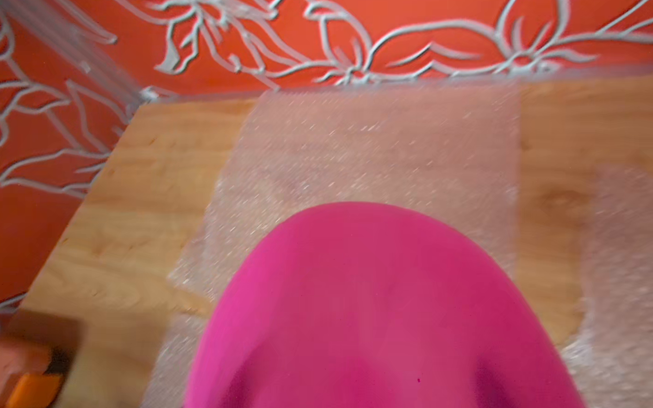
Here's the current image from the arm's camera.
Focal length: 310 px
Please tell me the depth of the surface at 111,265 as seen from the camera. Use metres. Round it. ~0.51 m
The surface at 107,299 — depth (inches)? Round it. ~19 in
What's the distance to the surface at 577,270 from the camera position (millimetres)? ~256 mm
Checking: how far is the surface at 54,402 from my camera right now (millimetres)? ~439 mm
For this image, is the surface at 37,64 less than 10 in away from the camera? no
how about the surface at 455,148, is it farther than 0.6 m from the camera no
